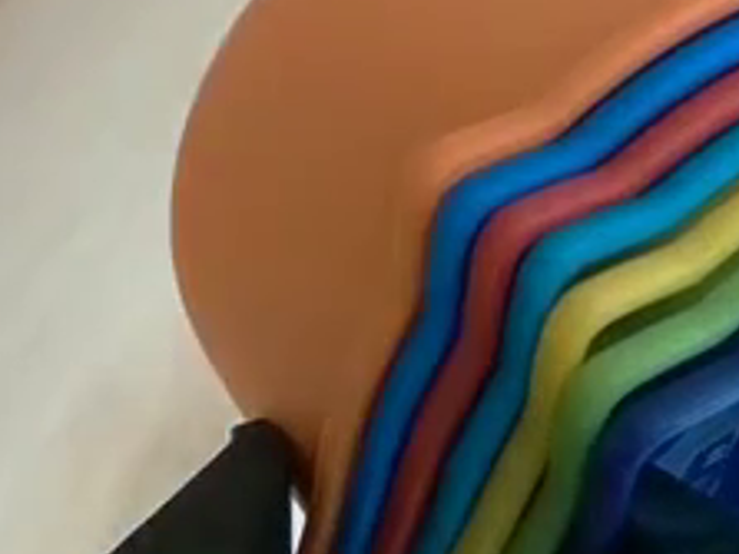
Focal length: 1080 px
Straight-line distance, the surface at 555,376 to the surface at 127,61: 227 millimeters.
A straight line from the surface at 435,140 to the surface at 498,38 would be 16 millimeters long.
The segment joining the surface at 382,396 and the surface at 627,107 has a length of 30 millimeters.
Of the surface at 382,396 and the surface at 127,61, nearest the camera position is the surface at 382,396.
